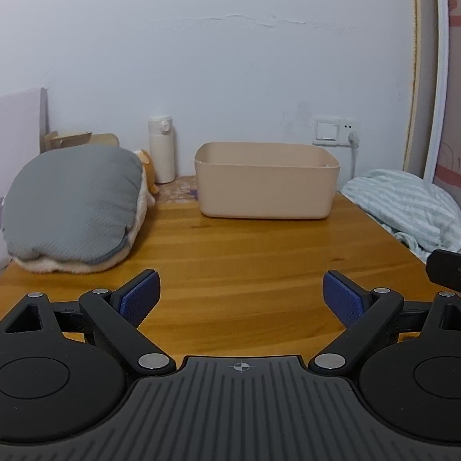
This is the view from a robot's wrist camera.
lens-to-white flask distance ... 75.3 cm
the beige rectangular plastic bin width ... 27.8 cm
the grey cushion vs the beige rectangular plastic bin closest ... The grey cushion
